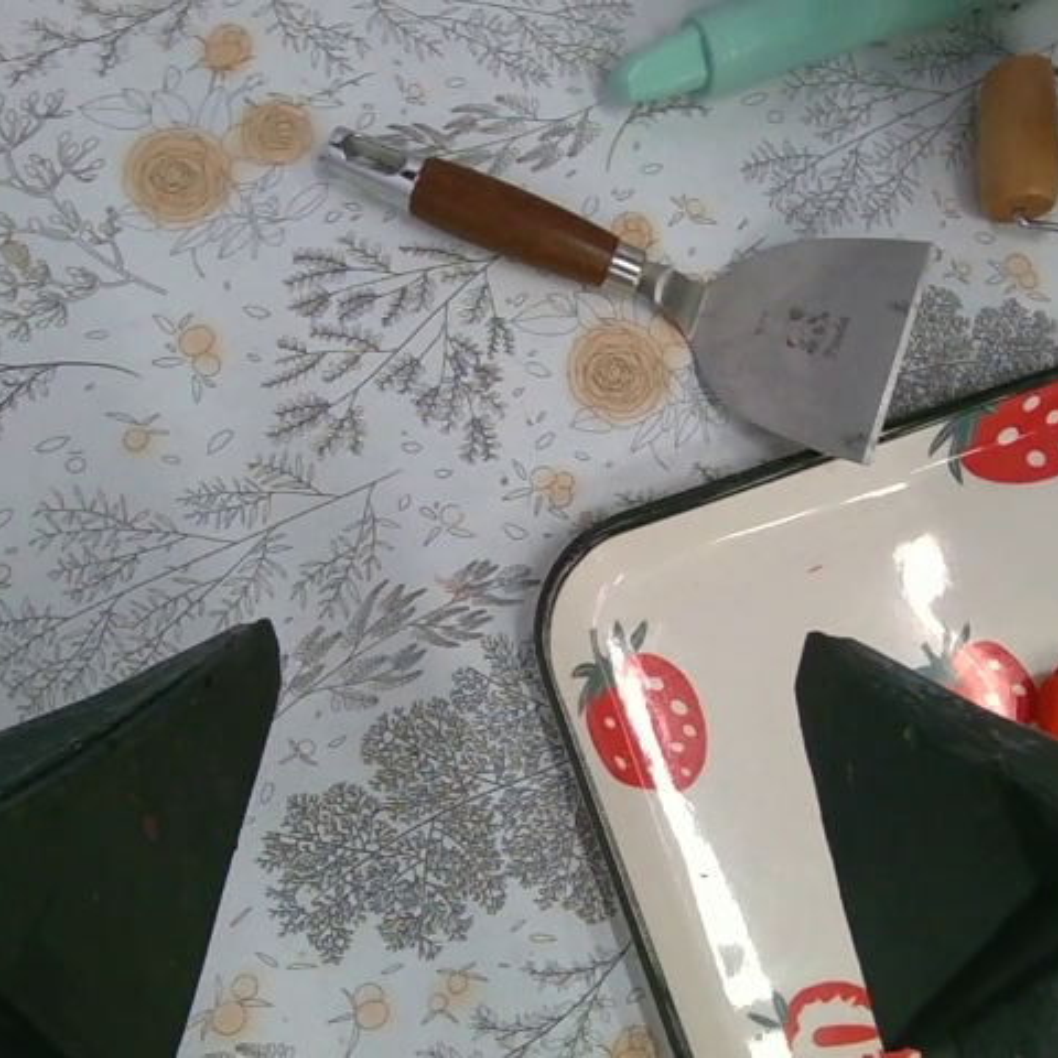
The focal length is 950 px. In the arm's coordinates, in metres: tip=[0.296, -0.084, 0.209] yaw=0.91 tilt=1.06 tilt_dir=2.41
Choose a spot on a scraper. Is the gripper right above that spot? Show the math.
Scraper: at (796, 325)
Where the gripper would land: (471, 688)
Gap right in the picture ≈ 0.120 m
Gap up in the picture ≈ 0.136 m
Picture right, in the arm's axes = (cos(yaw), sin(yaw)) = (cos(0.91), sin(0.91)) = (0.614, 0.790)
Picture up, in the arm's axes = (-sin(yaw), cos(yaw)) = (-0.790, 0.614)
Move = gap right × picture right + gap up × picture up = 0.120 × (0.614, 0.790) + 0.136 × (-0.790, 0.614) = (-0.034, 0.178) m
New position = tip + move = (0.296, -0.084) + (-0.034, 0.178) = (0.262, 0.094) m
Length of the move = √((-0.034)² + 0.178²) = 0.181 m
Lined up (within 0.02 m)? 0.181 ≥ 0.02, so no
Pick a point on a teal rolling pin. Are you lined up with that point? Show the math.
Teal rolling pin: at (713, 45)
Where the gripper would land: (471, 688)
Gap right in the picture ≈ 0.086 m
Gap up in the picture ≈ 0.242 m
Picture right, in the arm's axes = (cos(yaw), sin(yaw)) = (cos(0.91), sin(0.91)) = (0.614, 0.790)
Picture up, in the arm's axes = (-sin(yaw), cos(yaw)) = (-0.790, 0.614)
Move = gap right × picture right + gap up × picture up = 0.086 × (0.614, 0.790) + 0.242 × (-0.790, 0.614) = (-0.138, 0.217) m
New position = tip + move = (0.296, -0.084) + (-0.138, 0.217) = (0.158, 0.133) m
Length of the move = √((-0.138)² + 0.217²) = 0.257 m
Lined up (within 0.02 m)? 0.257 ≥ 0.02, so no
